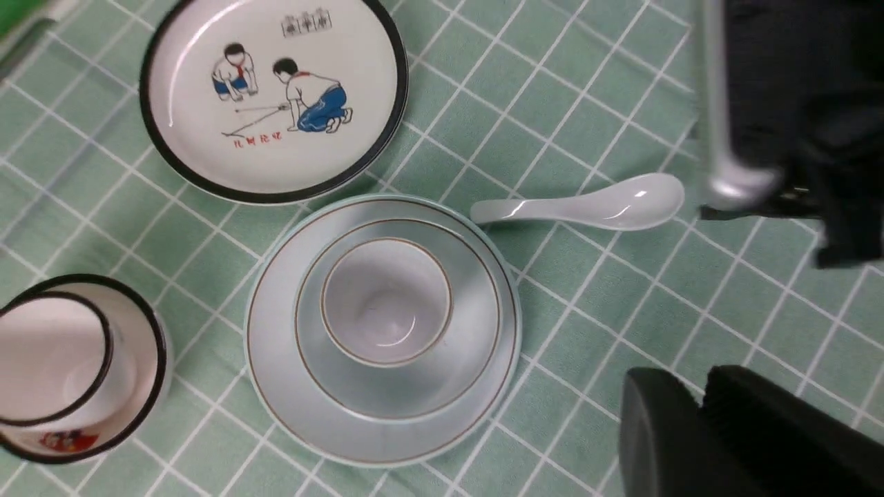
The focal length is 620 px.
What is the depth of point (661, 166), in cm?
45.6
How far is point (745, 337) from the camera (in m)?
0.43
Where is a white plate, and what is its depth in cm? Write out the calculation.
Pixel: (274, 74)
Edge pixels: (141, 101), (405, 101)
Span in the image = 405 - 141 = 264 px
Actual span ≈ 18.2 cm
Distance = focal length * actual span / span in the image = 620 * 18.2 / 264 = 42.7 cm
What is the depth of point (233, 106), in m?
0.46
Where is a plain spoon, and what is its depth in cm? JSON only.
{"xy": [639, 202], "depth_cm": 43.4}
